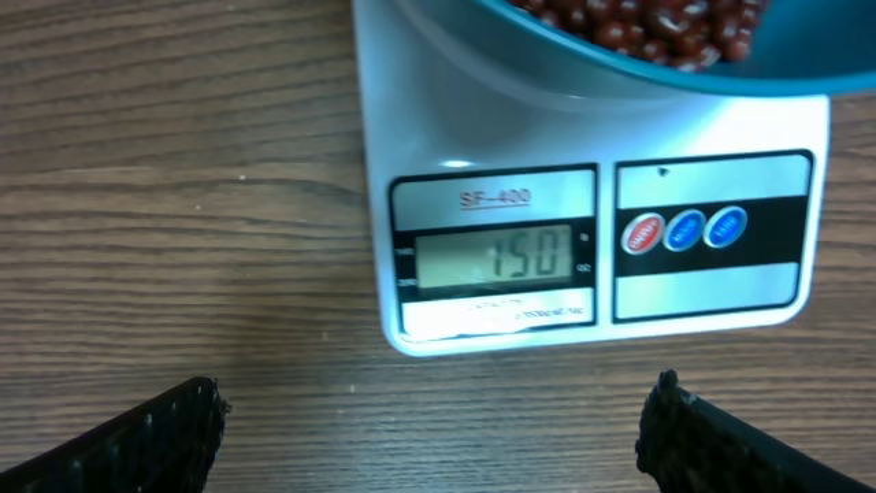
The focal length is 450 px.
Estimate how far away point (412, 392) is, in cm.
17.0
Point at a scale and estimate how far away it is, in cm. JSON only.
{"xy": [409, 123], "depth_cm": 14.1}
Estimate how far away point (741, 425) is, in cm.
7.3
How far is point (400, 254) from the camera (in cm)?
14.7
